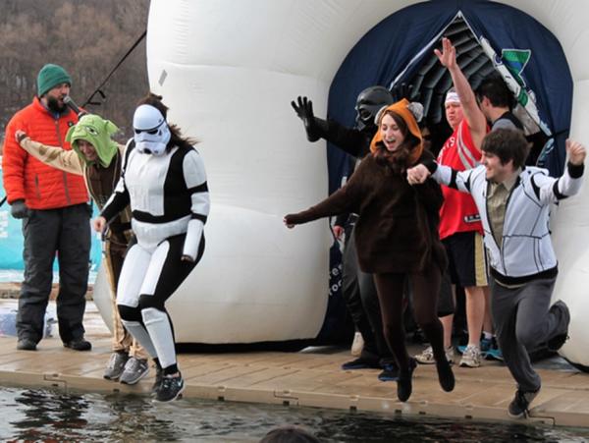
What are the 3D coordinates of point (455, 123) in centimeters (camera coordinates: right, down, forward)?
(94, -58, 1036)

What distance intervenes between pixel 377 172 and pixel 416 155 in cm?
21

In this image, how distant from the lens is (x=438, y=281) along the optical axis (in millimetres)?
8591

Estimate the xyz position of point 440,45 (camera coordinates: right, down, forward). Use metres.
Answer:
(0.95, -1.14, 11.48)

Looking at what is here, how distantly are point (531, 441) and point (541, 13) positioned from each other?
11.8 feet

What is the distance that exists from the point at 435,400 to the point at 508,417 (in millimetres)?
533

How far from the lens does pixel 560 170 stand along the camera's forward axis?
10.7m

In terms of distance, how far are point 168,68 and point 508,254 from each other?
3.70 meters

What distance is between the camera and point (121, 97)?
49.9 meters

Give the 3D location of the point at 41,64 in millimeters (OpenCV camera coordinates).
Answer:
(-7233, -4494, 50624)

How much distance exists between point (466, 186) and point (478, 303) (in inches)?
79.5

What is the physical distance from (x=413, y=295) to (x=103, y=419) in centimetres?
160

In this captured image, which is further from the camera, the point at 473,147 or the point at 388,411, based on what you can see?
the point at 473,147

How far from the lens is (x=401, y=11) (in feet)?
37.0

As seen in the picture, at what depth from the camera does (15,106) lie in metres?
49.6

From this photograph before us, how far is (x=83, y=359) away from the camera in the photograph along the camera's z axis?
1088 cm

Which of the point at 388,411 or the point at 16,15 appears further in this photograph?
the point at 16,15

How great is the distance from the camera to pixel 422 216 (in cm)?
861

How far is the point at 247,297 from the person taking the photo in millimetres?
10687

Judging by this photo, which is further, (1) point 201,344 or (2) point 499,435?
(1) point 201,344

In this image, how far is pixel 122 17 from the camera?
5164 cm

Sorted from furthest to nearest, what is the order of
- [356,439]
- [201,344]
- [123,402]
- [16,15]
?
[16,15]
[201,344]
[123,402]
[356,439]

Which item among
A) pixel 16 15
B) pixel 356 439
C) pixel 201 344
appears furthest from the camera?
pixel 16 15
